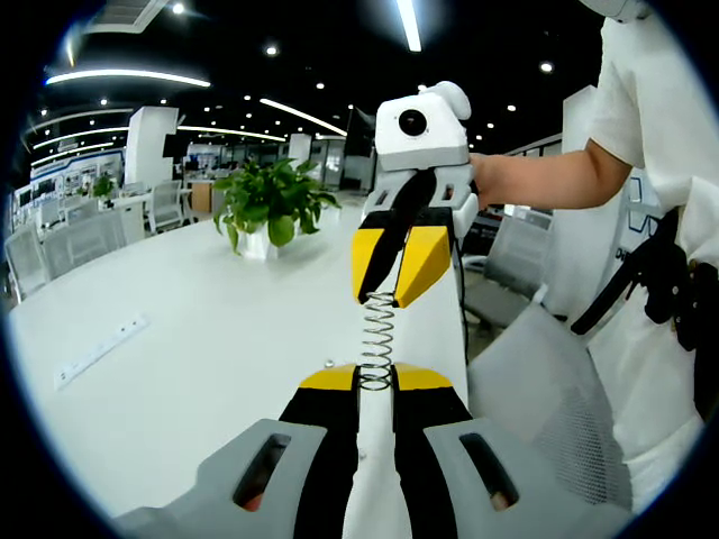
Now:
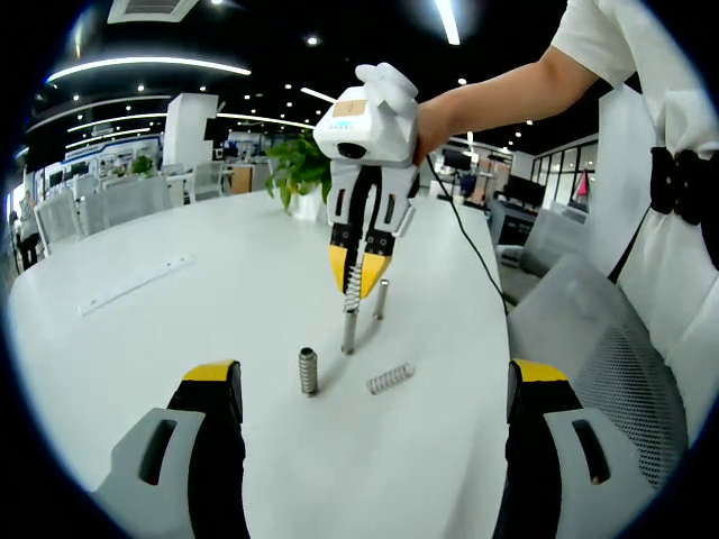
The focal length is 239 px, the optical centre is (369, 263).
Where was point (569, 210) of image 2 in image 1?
[532, 214]
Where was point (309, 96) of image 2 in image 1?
[267, 106]
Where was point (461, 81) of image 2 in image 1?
[421, 86]
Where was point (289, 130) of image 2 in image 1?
[249, 141]
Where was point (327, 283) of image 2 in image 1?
[277, 348]
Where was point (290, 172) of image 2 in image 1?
[235, 209]
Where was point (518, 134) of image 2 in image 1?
[479, 136]
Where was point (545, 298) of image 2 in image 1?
[508, 352]
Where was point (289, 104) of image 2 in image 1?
[248, 116]
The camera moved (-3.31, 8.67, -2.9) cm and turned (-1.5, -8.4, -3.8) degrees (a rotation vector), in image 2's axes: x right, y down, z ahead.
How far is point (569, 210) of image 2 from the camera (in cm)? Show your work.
Match in image 1: (532, 214)
Lens distortion: too large to triangulate
Depth: about 143.3 cm
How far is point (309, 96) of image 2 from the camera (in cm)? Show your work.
Match in image 1: (267, 106)
Lens distortion: too large to triangulate
Depth: about 475.4 cm
